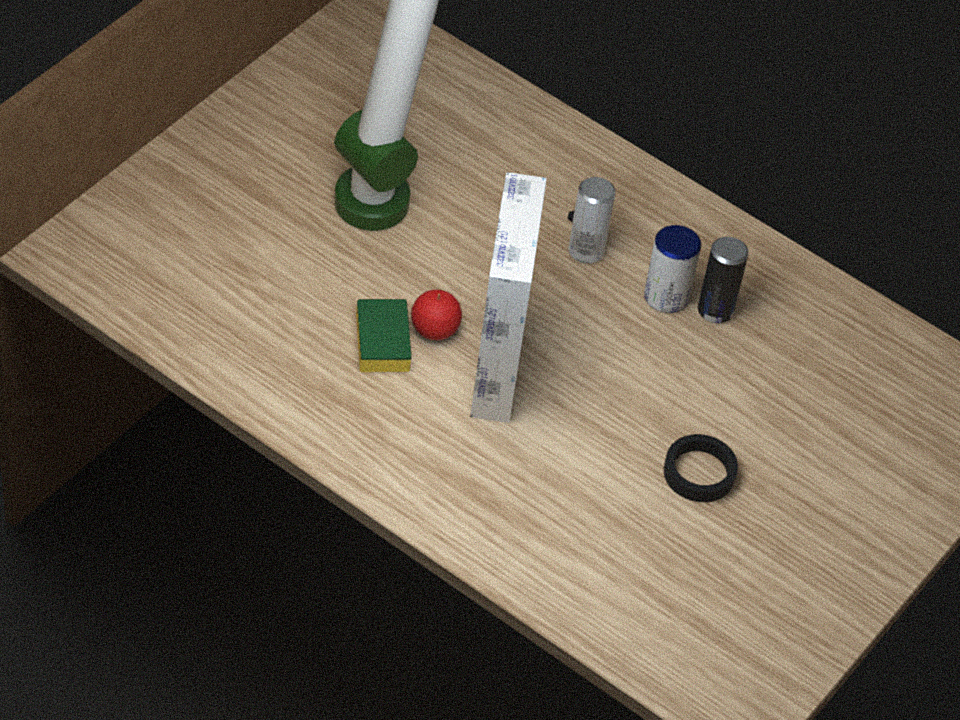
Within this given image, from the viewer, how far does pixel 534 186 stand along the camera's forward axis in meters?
3.51

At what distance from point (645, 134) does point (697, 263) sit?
47.60 inches

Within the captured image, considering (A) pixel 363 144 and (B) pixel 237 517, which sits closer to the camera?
(A) pixel 363 144

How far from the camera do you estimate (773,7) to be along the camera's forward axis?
5.16 metres

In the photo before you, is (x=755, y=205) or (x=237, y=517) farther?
(x=755, y=205)

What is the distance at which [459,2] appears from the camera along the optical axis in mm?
5086

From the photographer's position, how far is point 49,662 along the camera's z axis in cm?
404.8

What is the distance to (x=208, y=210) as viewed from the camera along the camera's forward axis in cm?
382.5

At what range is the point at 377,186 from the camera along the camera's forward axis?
3.75 meters

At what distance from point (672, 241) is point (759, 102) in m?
1.35

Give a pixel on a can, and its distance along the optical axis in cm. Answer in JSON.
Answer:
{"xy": [591, 220], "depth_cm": 374.9}

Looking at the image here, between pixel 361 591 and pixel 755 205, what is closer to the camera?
pixel 361 591

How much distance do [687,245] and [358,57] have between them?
0.67 meters

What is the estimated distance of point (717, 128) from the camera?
4.93 meters

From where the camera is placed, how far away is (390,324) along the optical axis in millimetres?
3673

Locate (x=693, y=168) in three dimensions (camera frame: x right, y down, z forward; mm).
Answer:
(393, -353, 4855)

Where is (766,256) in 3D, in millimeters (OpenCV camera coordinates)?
(420, -152, 3865)

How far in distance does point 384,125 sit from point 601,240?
357mm
